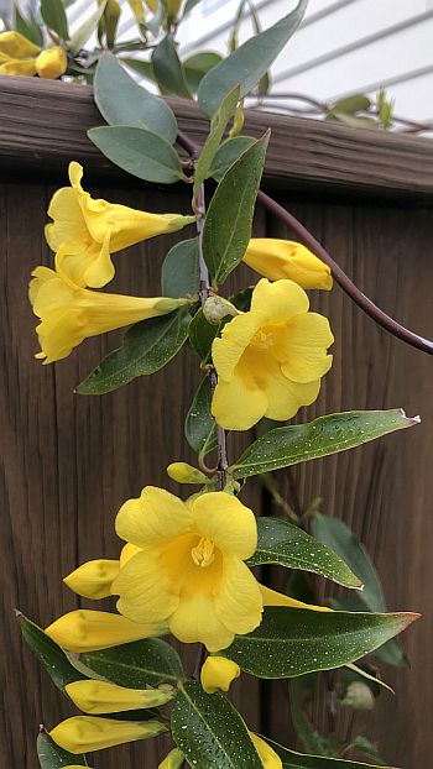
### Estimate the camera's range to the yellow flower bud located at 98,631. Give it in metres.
Around 0.221 metres.

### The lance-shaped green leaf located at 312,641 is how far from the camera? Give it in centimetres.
Roughly 21.6 centimetres from the viewpoint.

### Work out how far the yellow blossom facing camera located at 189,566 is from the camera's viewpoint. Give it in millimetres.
204 millimetres.

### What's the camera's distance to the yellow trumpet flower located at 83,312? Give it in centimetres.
The depth is 22.5 centimetres.

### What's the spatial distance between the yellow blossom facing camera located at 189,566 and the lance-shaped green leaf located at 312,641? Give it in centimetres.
Approximately 3.2 centimetres.

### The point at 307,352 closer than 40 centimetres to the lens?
Yes.

